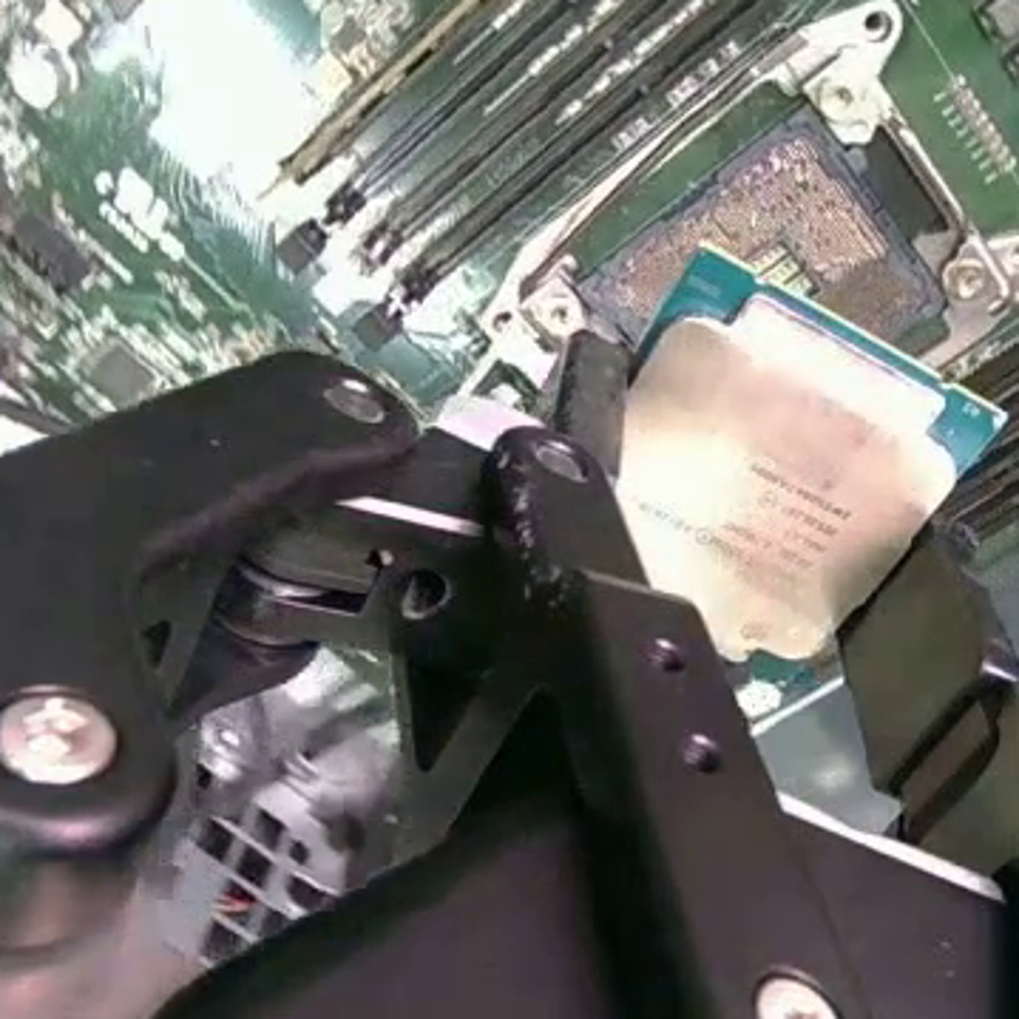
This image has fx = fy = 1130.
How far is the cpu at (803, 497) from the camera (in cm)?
14.8
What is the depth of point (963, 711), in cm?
12.8
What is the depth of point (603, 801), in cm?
7.4
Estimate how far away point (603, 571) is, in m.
0.096
